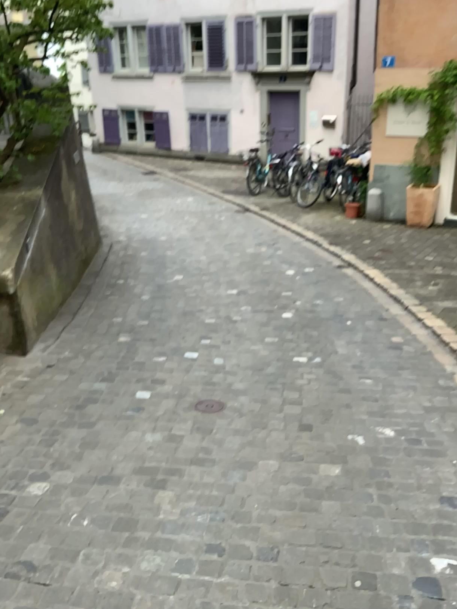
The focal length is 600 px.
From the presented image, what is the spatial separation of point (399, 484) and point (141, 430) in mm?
1291

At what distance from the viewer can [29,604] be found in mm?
2007

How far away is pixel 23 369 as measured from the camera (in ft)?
12.7

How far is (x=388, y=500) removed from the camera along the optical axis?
2.54 m

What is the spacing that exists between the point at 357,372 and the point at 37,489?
6.99ft

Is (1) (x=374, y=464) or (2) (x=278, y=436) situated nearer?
(1) (x=374, y=464)

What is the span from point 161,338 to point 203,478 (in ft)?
5.81

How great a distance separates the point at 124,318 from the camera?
4.64m

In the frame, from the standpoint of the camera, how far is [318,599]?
2014 mm

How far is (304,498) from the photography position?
101 inches

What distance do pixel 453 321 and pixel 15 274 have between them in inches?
128

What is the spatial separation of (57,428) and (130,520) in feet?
2.97

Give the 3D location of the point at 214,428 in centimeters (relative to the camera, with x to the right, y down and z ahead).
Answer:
(-7, 64, 316)

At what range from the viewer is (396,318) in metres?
4.71

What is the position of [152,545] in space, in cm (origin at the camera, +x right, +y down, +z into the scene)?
(-28, 90, 227)

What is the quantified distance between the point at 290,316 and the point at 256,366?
91 cm

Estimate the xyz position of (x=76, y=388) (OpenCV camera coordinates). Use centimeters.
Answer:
(-90, 50, 359)

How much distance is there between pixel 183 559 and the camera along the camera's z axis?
220 centimetres

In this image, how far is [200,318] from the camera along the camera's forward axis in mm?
4701
